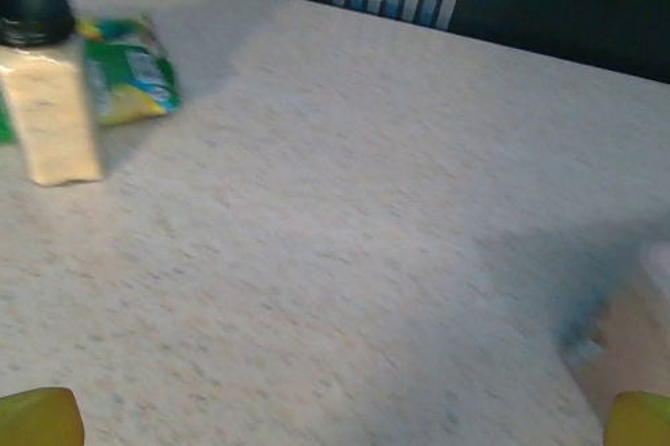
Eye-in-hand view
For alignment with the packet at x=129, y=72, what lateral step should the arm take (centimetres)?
Laterally, the packet at x=129, y=72 lies away from the gripper tips by 14.8 cm left.

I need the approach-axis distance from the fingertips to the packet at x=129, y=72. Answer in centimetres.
The packet at x=129, y=72 lies ahead of the gripper tips, along the gripper axis, by 30.3 cm.

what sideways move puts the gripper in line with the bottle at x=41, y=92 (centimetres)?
Laterally, the bottle at x=41, y=92 lies away from the gripper tips by 15.6 cm left.

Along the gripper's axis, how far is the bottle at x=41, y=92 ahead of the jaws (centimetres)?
The approach-axis offset between the TCP and the bottle at x=41, y=92 is 20.2 cm.

